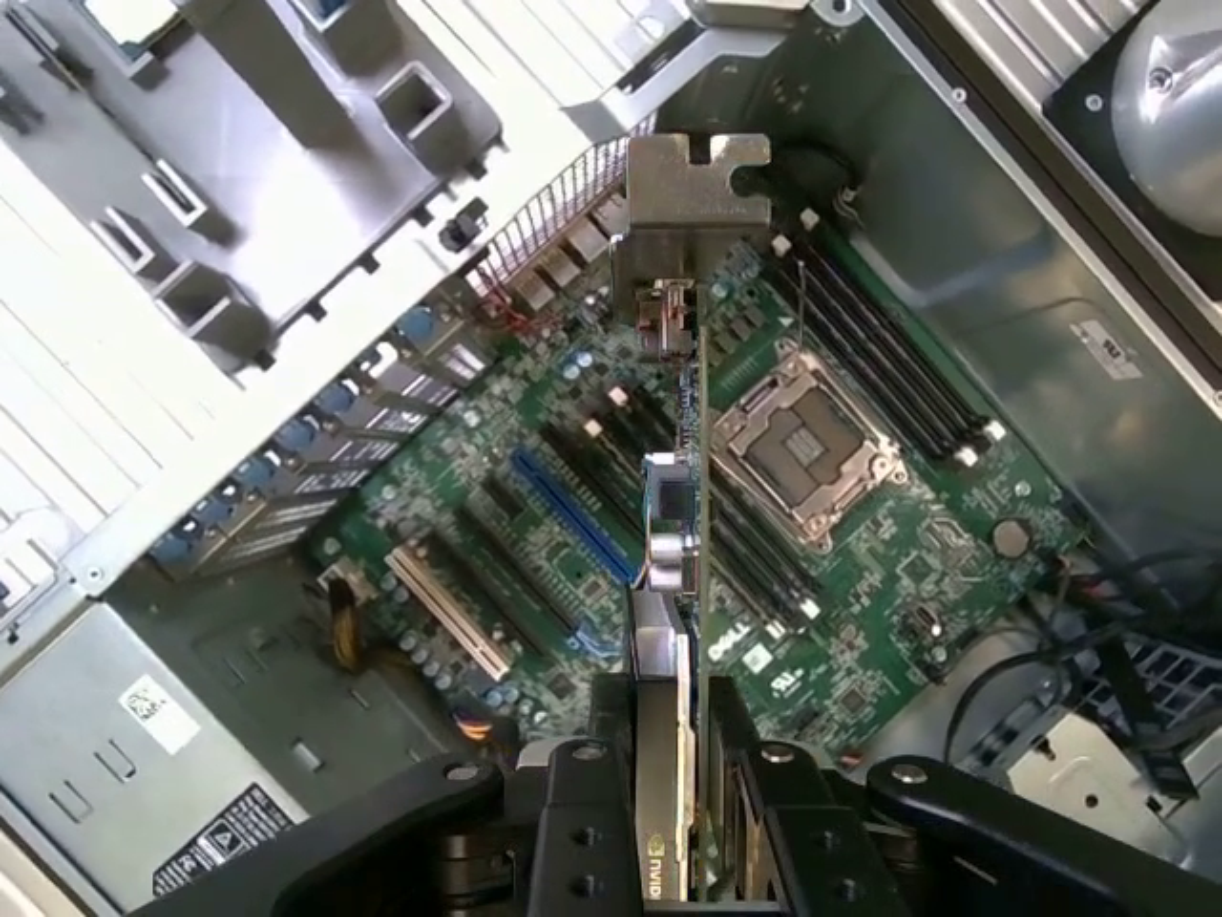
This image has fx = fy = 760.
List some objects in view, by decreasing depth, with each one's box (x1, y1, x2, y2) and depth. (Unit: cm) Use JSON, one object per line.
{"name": "open metal computer case", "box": [0, 0, 1222, 913], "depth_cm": 40.7}
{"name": "gray computer side panel", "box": [0, 0, 500, 369], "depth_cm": 40.5}
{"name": "green motherboard", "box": [313, 237, 1083, 755], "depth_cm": 39.8}

